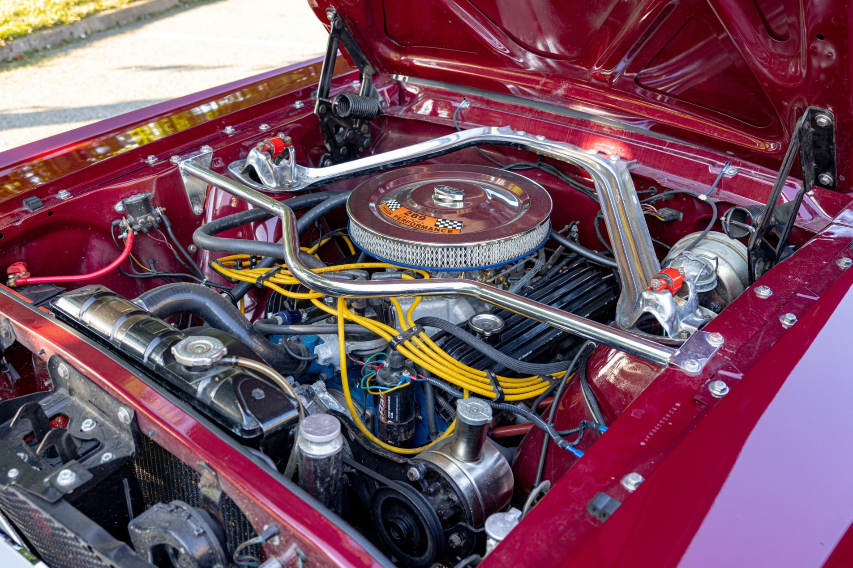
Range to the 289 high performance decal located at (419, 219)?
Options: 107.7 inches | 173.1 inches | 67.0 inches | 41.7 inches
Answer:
67.0 inches
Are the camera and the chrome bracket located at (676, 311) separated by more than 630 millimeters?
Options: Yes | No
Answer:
Yes
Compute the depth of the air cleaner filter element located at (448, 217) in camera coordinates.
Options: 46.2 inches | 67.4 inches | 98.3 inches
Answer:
67.4 inches
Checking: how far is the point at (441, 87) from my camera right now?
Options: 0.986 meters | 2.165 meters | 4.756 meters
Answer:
2.165 meters
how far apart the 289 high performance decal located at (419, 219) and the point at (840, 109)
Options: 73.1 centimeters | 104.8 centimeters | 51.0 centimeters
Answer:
73.1 centimeters
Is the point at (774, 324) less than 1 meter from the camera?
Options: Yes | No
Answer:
No
